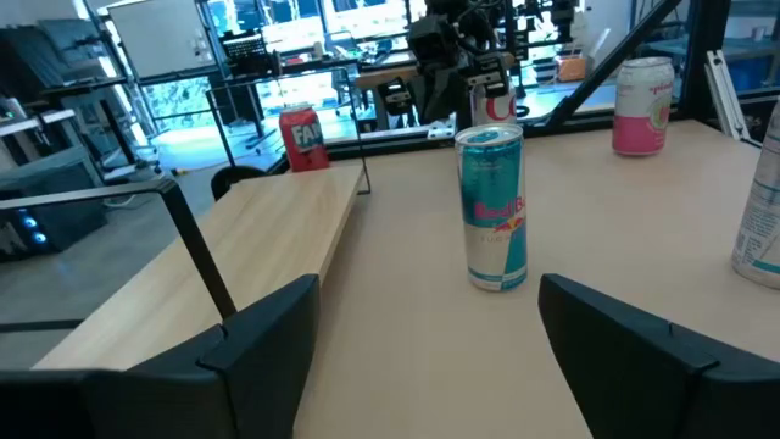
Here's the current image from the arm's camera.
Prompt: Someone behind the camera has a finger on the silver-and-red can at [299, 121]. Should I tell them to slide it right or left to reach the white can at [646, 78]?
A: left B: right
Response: B

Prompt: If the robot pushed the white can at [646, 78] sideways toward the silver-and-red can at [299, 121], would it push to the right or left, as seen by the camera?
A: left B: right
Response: A

